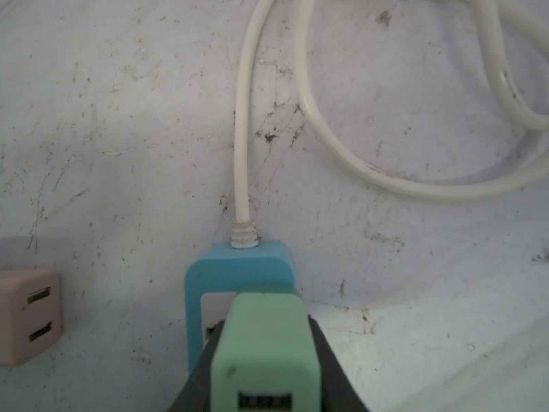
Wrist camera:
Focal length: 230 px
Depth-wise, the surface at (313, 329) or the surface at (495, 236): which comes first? The surface at (313, 329)
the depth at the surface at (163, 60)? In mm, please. Approx. 128 mm
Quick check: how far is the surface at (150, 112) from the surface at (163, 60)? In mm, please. Approx. 29 mm
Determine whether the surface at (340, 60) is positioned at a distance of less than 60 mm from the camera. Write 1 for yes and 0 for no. 0
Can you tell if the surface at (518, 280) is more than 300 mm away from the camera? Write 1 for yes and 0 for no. 0
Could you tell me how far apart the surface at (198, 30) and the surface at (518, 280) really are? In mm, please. Approx. 214 mm
